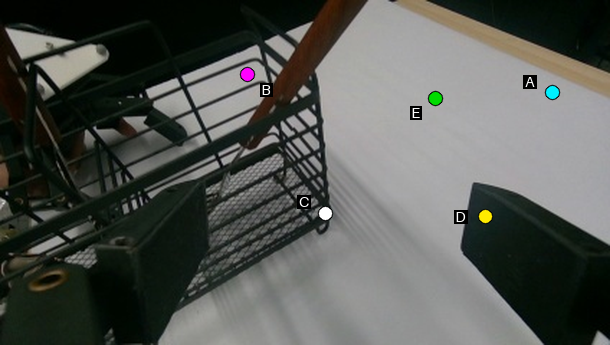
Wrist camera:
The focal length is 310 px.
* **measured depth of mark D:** 8.7 cm
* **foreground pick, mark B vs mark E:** mark E
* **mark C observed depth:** 21.3 cm
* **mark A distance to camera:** 30.3 cm
